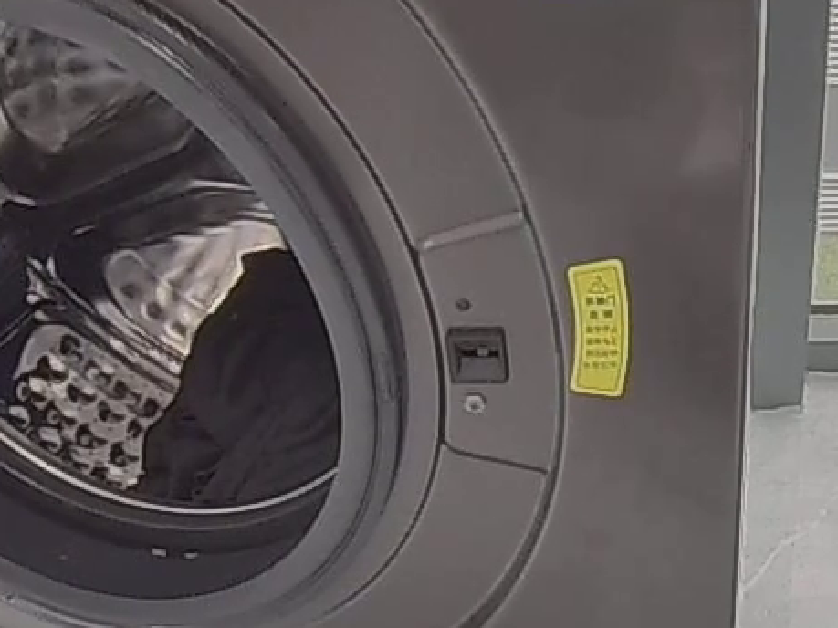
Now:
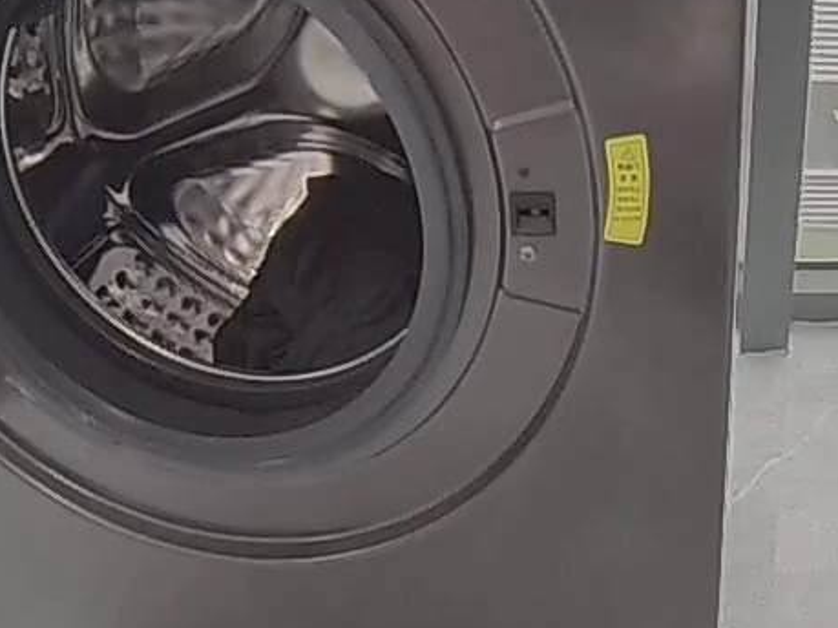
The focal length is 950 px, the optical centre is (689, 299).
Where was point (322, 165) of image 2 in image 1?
[264, 237]
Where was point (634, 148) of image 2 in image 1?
[606, 277]
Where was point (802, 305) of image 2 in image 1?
[819, 355]
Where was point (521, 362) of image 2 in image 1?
[475, 527]
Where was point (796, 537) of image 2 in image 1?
out of view
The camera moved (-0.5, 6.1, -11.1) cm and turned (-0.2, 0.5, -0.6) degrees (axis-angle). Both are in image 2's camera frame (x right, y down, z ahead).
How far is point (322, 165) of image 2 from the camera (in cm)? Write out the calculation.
Same point in image 1: (264, 237)
Lens distortion: too large to triangulate
Depth: about 72.1 cm
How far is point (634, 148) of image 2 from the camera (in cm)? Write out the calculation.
Same point in image 1: (606, 277)
Lens distortion: small
Corrected for the turn = (606, 277) rotated by (0.2, -0.5, 0.6) degrees = (598, 273)
Parallax in y = 273 - 148 = 125 px
Pixels from centre = 273 - 299 = -26 px
Depth = (focal length * move down - pixels from centre * move ahead) / parallax = (950 * 6.1 - (-26) * (-11.1)) / 125 = (5795 - 288.6) / 125 = 5506.4 / 125 = 44.1 cm
